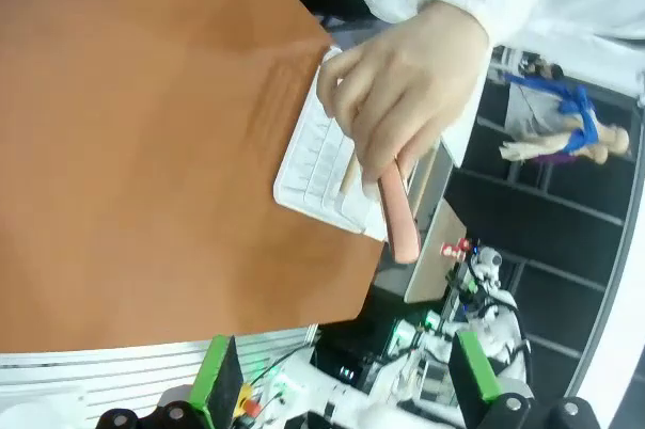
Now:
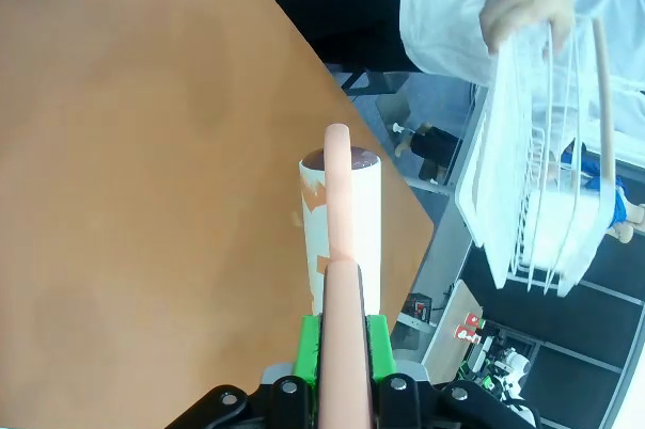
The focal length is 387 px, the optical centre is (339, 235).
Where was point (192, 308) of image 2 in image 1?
[225, 227]
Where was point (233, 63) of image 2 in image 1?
[245, 27]
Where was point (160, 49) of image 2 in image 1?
[191, 22]
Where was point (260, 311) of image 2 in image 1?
[275, 226]
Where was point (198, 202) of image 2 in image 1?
[226, 139]
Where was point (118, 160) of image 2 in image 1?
[166, 112]
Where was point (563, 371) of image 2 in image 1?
[548, 288]
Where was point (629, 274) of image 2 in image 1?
[608, 195]
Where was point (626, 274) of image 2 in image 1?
[605, 194]
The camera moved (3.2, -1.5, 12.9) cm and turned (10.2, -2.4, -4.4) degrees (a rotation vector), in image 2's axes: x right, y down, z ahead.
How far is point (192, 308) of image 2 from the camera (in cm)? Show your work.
Match in image 1: (225, 227)
Lens distortion: too large to triangulate
Depth ≈ 47.1 cm
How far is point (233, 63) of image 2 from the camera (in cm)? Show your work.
Match in image 1: (245, 27)
Lens distortion: too large to triangulate
Depth ≈ 41.1 cm
